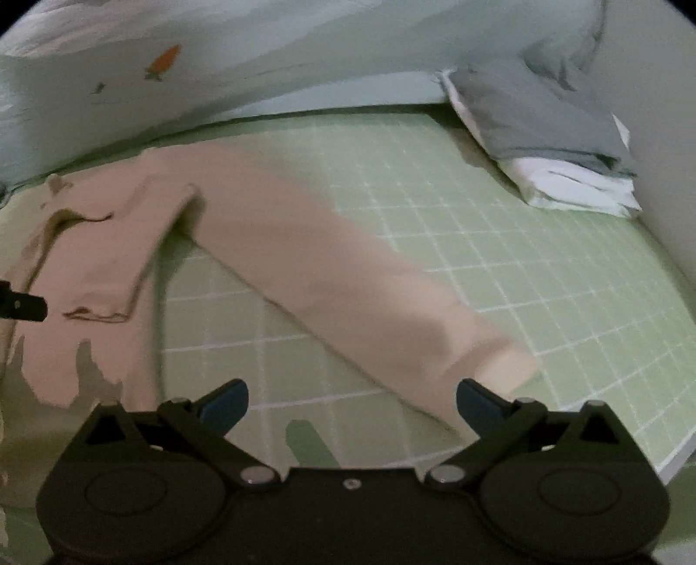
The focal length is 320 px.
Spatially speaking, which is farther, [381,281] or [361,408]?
[381,281]

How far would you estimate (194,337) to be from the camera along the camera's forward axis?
19.9 centimetres

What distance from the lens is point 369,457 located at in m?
0.158

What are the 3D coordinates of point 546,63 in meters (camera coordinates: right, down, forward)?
(0.328, -0.405, 0.360)

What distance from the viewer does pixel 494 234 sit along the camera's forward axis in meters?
0.294

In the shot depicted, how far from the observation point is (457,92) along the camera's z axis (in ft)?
1.444

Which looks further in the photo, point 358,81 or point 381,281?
point 358,81

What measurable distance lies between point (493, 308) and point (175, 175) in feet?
1.284

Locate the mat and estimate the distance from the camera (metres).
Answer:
(522, 260), 0.273 metres

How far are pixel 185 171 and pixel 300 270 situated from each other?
0.256 meters

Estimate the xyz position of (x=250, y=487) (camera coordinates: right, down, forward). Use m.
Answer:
(-0.019, 0.034, 0.050)

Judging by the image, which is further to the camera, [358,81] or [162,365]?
[358,81]

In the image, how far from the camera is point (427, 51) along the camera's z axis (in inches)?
15.74

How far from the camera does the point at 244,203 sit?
0.305 metres

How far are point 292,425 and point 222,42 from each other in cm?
47.5

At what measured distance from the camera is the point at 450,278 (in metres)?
0.249

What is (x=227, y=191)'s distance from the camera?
0.320 metres

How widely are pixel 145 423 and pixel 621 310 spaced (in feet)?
1.214
